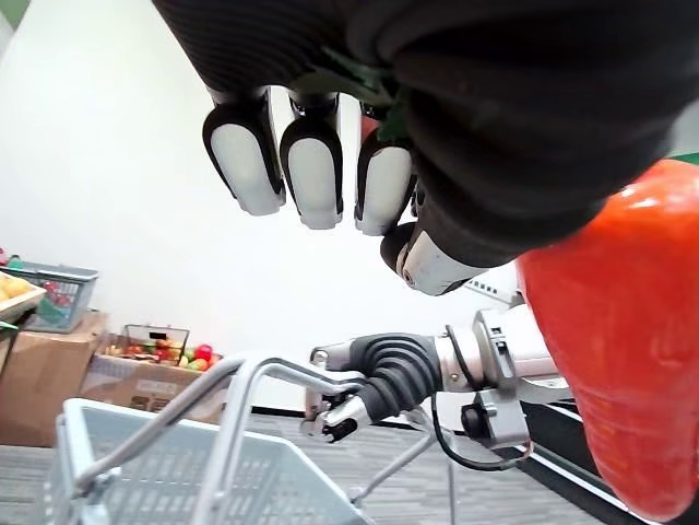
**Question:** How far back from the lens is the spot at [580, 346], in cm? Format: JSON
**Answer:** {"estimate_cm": 14.2}

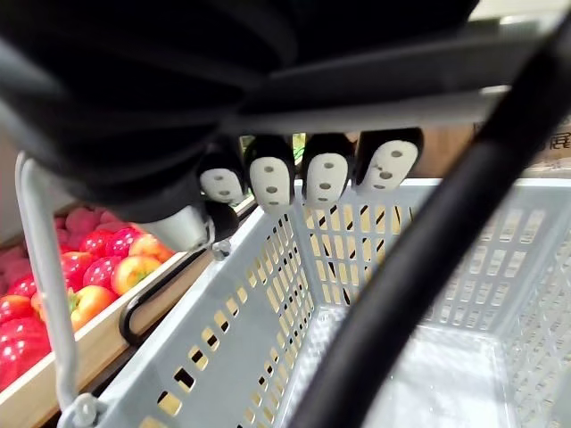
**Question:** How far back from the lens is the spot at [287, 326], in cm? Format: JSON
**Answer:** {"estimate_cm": 29.9}

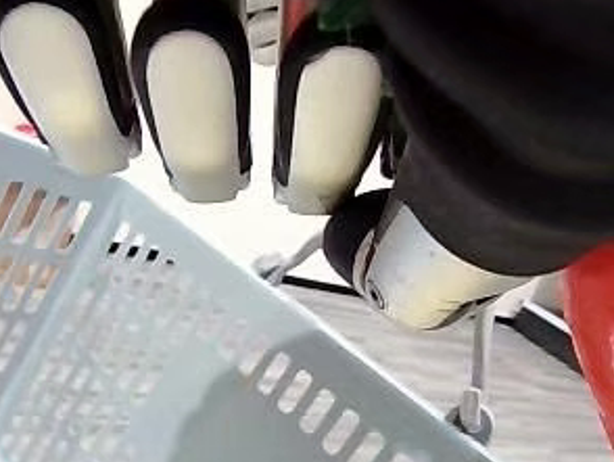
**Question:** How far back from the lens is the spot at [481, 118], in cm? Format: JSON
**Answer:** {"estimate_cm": 6.5}

